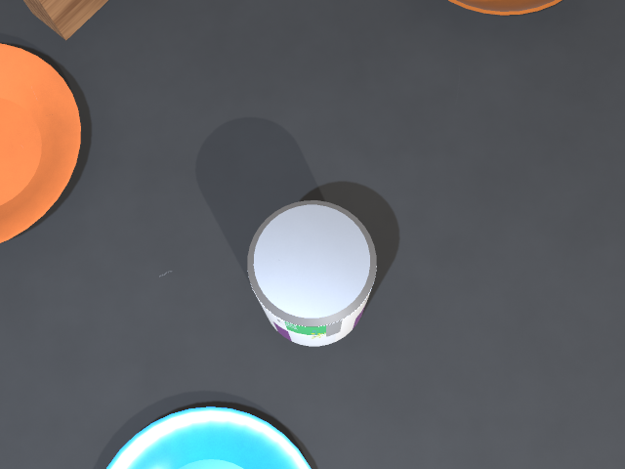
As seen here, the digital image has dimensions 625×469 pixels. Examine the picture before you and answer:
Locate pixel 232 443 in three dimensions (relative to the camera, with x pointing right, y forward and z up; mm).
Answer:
(-53, 445, -140)

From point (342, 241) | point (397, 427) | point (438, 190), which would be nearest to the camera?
point (342, 241)

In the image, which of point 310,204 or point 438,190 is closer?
point 310,204

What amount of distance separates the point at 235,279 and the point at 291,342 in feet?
0.201

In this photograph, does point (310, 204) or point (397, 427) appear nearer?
point (310, 204)

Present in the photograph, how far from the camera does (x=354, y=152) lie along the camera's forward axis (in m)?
0.511

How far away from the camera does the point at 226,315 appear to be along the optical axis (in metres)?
0.479

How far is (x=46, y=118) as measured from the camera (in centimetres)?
51.4

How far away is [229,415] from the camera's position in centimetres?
44.7

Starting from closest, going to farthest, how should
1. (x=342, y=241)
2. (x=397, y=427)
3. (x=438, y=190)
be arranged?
(x=342, y=241)
(x=397, y=427)
(x=438, y=190)

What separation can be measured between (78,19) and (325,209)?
0.295m

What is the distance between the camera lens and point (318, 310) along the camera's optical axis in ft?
1.208

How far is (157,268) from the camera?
48.9 centimetres

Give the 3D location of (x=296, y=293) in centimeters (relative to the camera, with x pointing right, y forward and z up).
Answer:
(-0.9, 37.1, -3.3)

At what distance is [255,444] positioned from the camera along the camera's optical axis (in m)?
0.444

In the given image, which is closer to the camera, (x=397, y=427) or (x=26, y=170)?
(x=397, y=427)

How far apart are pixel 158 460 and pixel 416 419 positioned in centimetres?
17.6

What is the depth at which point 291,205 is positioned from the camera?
38.8 centimetres

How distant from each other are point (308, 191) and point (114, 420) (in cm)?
21.4

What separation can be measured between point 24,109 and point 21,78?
0.024m

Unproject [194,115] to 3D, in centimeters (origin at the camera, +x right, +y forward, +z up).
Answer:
(-9.2, 52.2, 9.3)

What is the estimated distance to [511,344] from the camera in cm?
47.0

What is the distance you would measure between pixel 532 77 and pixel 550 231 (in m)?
0.126
